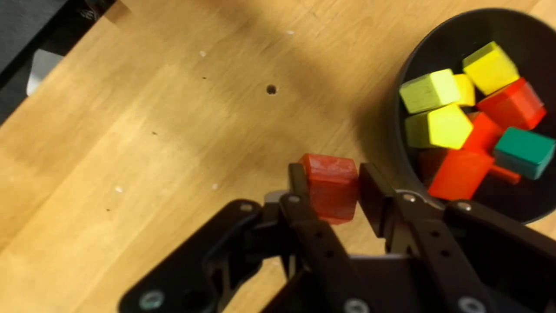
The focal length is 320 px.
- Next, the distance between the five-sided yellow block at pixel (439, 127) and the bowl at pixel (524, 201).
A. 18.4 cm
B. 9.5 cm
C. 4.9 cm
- B
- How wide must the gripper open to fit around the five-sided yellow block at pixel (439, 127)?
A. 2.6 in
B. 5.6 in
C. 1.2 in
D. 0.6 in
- C
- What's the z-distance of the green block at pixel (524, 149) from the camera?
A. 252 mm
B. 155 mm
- A
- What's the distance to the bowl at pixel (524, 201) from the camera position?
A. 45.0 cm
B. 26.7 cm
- B
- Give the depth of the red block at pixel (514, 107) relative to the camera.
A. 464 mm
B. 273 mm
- B
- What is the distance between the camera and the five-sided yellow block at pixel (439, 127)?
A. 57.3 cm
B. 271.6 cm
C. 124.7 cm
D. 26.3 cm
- D
